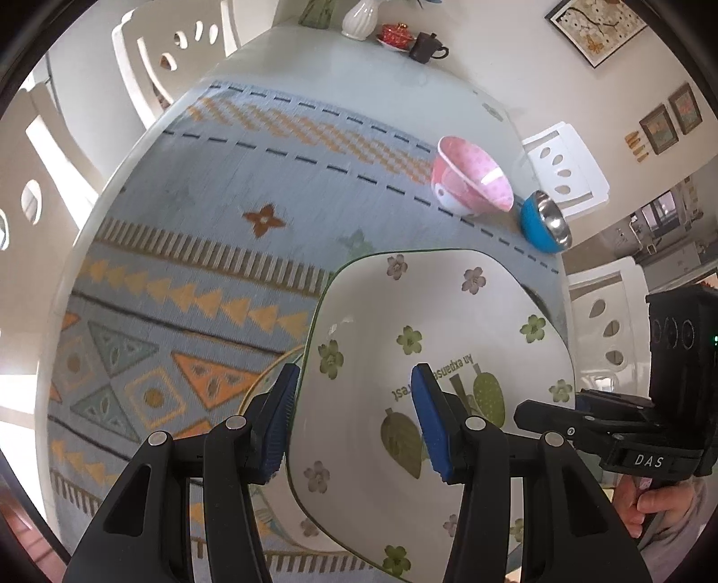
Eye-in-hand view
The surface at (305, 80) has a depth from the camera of 0.349 metres.
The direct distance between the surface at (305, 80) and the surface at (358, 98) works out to 0.096 metres.
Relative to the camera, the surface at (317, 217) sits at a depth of 0.270 metres.
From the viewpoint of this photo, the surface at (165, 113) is 0.239 metres away.
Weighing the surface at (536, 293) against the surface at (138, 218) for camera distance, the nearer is the surface at (138, 218).
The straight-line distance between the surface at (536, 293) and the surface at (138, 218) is 0.536 metres.
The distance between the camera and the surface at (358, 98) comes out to 0.373 metres.
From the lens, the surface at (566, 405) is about 0.134 metres away.
